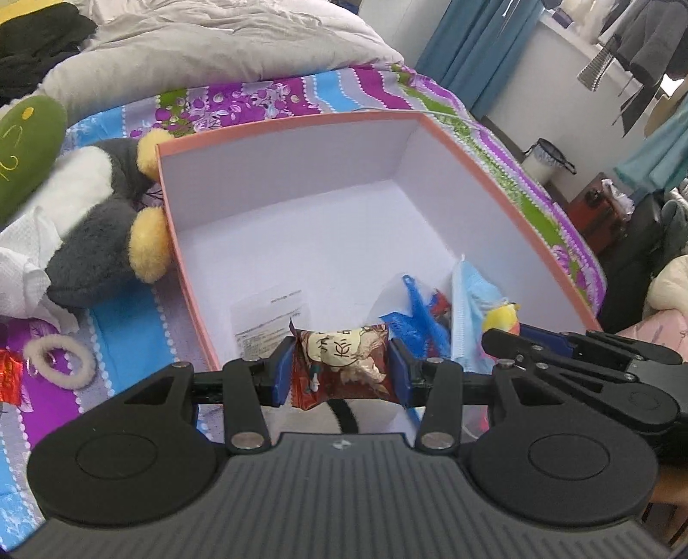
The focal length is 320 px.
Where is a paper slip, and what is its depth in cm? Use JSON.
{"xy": [270, 313], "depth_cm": 29.7}
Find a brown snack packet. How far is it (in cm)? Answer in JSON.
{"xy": [341, 366], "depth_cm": 13.4}
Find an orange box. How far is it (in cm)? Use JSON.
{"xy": [479, 176], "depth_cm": 32.2}
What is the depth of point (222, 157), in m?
0.268
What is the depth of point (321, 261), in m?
0.345
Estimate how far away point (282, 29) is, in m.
0.547
